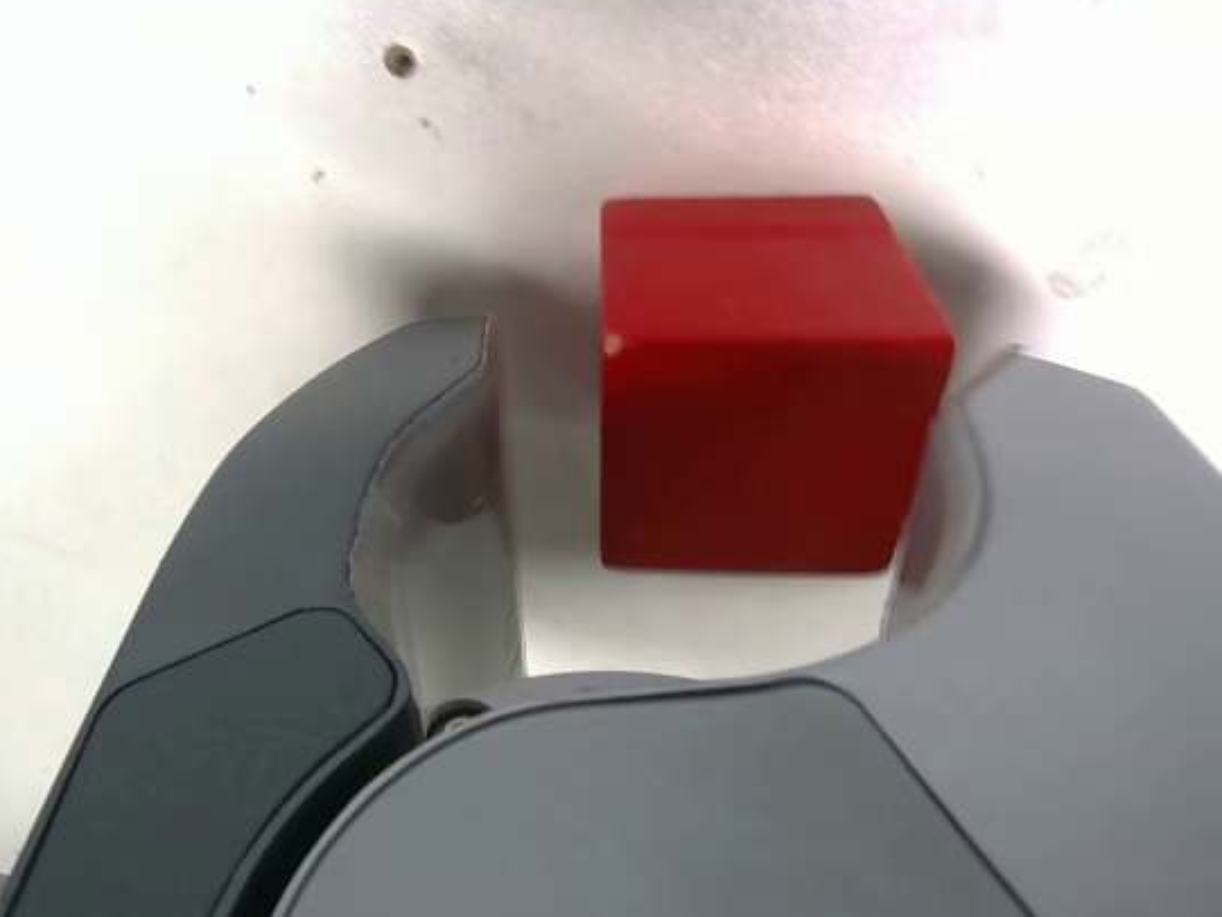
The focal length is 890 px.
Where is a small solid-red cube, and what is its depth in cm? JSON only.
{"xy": [778, 344], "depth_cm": 10.1}
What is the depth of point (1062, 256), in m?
0.132
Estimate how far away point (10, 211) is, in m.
0.146
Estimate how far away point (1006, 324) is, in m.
0.140
